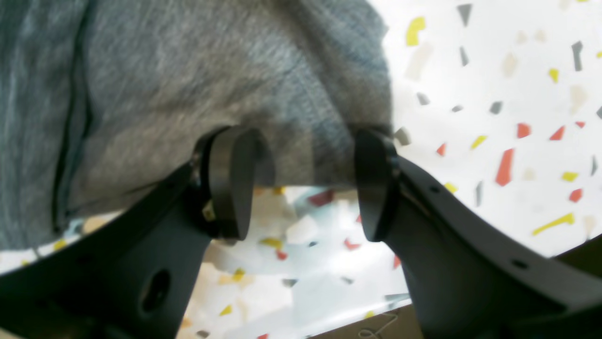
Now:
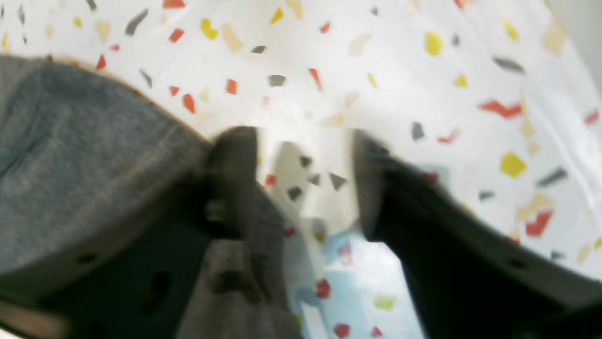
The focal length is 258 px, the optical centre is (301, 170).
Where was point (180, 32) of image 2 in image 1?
out of view
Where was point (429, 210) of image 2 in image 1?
on the gripper
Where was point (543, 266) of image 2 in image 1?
on the gripper
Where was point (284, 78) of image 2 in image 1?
out of view
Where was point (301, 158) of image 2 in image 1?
out of view
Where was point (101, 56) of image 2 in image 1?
out of view
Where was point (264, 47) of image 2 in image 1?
out of view
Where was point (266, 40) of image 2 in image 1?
out of view
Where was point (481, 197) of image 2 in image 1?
out of view
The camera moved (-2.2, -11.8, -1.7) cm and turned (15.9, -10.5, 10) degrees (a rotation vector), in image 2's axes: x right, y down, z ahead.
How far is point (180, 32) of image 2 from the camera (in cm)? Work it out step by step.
Match in image 1: out of view, so can't triangulate
Depth by eye ≈ 15.0 cm
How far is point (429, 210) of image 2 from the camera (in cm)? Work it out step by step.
Match in image 1: it moves with the camera, so can't triangulate
Depth by eye ≈ 7.0 cm
